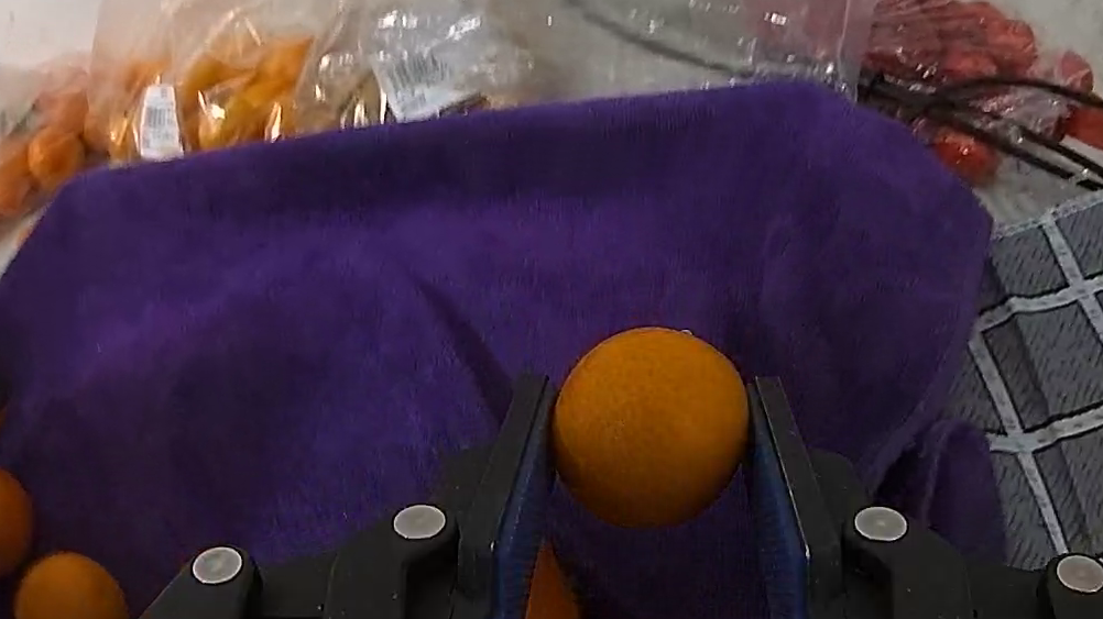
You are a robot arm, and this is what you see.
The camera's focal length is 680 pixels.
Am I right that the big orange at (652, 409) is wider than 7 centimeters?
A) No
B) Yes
A

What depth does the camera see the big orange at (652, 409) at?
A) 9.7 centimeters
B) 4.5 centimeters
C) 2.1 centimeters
A

